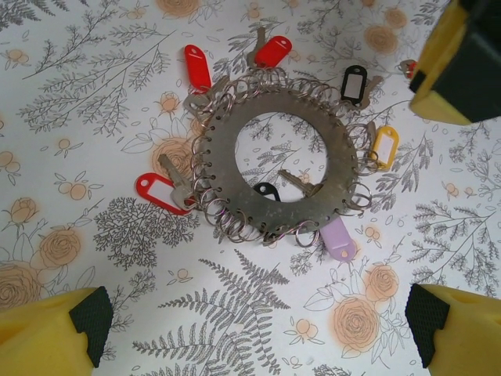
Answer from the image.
Query: If you guide a person facing the camera toward the lilac key tag seen at <340, 244> by clock directions, with 12 straight ahead, is it closer to 9 o'clock or 3 o'clock?
A. 3 o'clock
B. 9 o'clock
Result: B. 9 o'clock
Query: Would a left-to-right scan of this photo reach the yellow key tag seen at <387, 140> before the red-tagged key seen at <275, 50>?
A. no
B. yes
Result: A. no
Query: In a NumPy image array indexed as img[row, col] with row 0 at the top, is the row index of the lilac key tag seen at <340, 244> smaller than that of the yellow key tag seen at <387, 140>?
A. yes
B. no
Result: B. no
Query: In a NumPy image array indexed as img[row, col] with row 0 at the top, is the row index of the lilac key tag seen at <340, 244> smaller than that of the red-tagged key seen at <275, 50>?
A. yes
B. no
Result: B. no
Query: If the photo were rotated 90 degrees clockwise, which would be further left: the red-tagged key seen at <275, 50> or the yellow key tag seen at <387, 140>?
A. the yellow key tag
B. the red-tagged key
Result: A. the yellow key tag
Query: Fill the blank with right or left so the sentence is incorrect for the camera view: 'The gripper is not to the ___ of the yellow key tag seen at <387, 140>.'
A. right
B. left
Result: B. left
